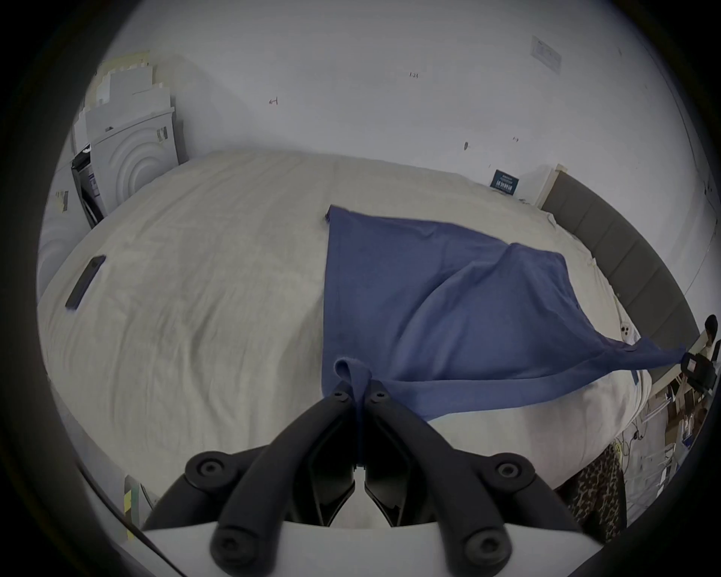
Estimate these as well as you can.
What's farther from the viewpoint: the surface at [393, 310] or the surface at [313, 227]?
=> Comparing the surface at [313, 227] and the surface at [393, 310], the more distant object is the surface at [313, 227].
How far away from the viewer does the surface at [337, 248] sit (mm)? A rough figure will do.
=> From the lens, the surface at [337, 248] is about 342 mm away.
How far into the scene is the surface at [413, 281], counting from the camera (mm)? A rough figure will do.
=> Looking through the camera, the surface at [413, 281] is about 310 mm away.
How much distance lies between the surface at [393, 310] and the surface at [272, 204], point to point (mm)? A rough figure will do.
=> The segment joining the surface at [393, 310] and the surface at [272, 204] has a length of 362 mm.
what is distance of the surface at [223, 346] to the camera
Report lengths in mm. A rough figure will do.
=> The estimated depth of the surface at [223, 346] from the camera is 213 mm.
does the surface at [272, 204] sit closer to the lens than the surface at [312, 274] does
=> no
